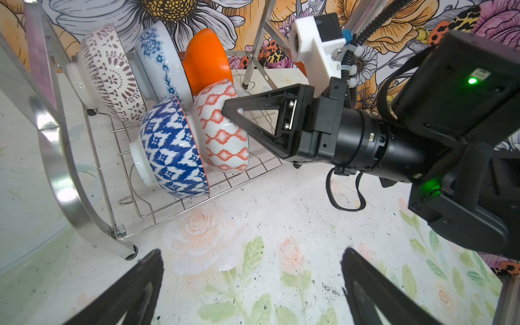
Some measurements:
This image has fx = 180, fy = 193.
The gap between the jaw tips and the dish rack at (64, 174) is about 134 mm.
